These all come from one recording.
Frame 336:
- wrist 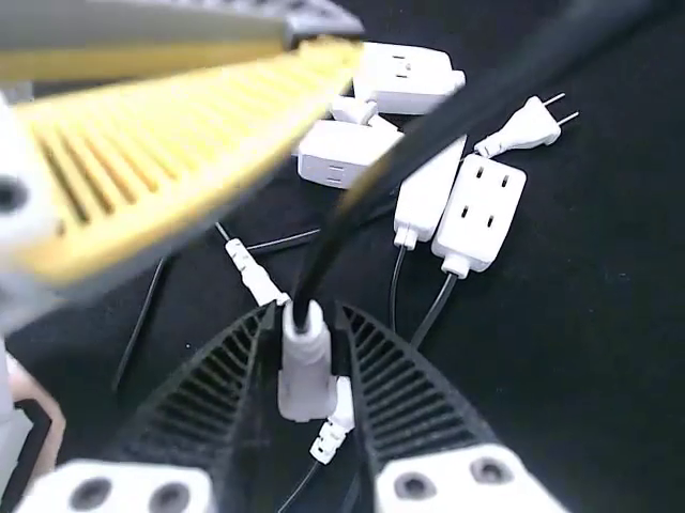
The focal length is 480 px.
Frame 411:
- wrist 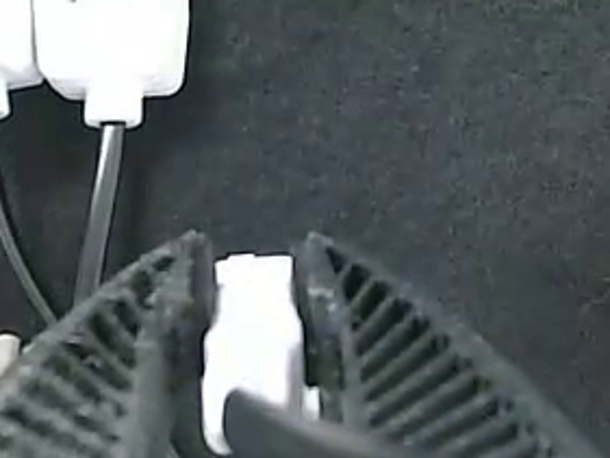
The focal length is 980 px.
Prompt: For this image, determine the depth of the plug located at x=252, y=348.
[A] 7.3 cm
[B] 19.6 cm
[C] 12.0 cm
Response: [C] 12.0 cm

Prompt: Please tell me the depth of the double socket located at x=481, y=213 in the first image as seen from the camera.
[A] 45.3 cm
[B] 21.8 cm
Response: [B] 21.8 cm

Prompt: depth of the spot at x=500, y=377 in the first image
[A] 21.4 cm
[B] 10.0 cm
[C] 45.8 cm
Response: [A] 21.4 cm

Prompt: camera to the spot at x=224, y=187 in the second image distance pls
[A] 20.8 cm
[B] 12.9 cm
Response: [A] 20.8 cm

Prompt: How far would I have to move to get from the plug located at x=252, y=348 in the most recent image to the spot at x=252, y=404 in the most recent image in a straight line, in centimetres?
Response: 1.5 cm

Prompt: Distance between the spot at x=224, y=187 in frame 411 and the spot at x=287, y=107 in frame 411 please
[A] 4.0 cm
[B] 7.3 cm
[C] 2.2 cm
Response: [C] 2.2 cm

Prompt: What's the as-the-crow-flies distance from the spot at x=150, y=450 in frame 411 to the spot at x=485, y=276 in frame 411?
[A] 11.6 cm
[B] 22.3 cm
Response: [A] 11.6 cm

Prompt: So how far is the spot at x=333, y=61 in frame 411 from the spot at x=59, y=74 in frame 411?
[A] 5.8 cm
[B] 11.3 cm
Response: [A] 5.8 cm

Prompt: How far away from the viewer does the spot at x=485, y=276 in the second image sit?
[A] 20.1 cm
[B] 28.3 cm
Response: [A] 20.1 cm

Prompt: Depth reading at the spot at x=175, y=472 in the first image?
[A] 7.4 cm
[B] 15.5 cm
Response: [A] 7.4 cm

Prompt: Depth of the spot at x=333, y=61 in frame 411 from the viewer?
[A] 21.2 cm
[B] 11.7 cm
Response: [A] 21.2 cm

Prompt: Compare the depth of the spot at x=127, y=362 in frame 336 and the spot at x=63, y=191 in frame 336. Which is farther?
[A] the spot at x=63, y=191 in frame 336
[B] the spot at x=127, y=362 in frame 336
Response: [B] the spot at x=127, y=362 in frame 336

